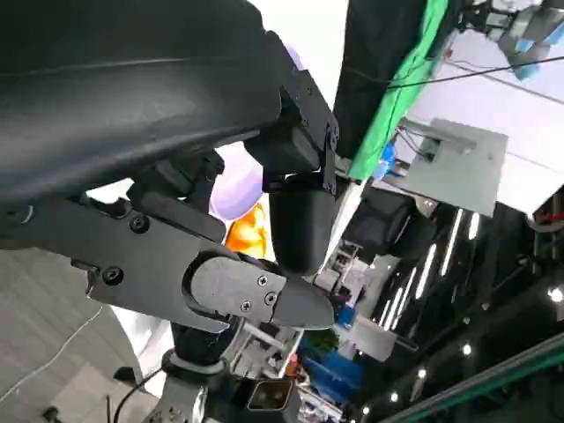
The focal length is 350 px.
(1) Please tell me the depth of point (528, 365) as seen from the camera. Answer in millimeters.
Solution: 3094
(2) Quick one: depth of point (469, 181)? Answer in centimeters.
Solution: 141.8
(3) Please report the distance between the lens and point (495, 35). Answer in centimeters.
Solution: 114.7
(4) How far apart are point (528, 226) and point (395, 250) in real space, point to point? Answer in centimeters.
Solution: 345.5
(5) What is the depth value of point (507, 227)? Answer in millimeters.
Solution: 4840
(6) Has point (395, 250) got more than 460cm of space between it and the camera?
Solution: no
